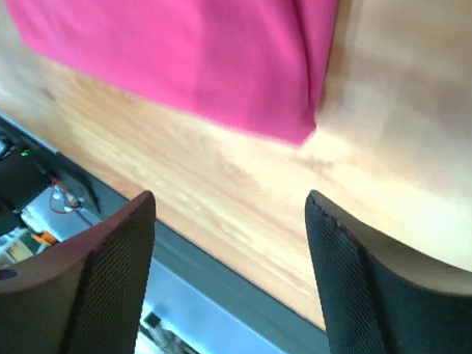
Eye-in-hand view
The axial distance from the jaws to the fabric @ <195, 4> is 1.9 inches.
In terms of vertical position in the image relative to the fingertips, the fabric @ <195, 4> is further up.
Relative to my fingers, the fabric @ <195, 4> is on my left.
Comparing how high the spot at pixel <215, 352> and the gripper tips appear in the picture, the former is lower.
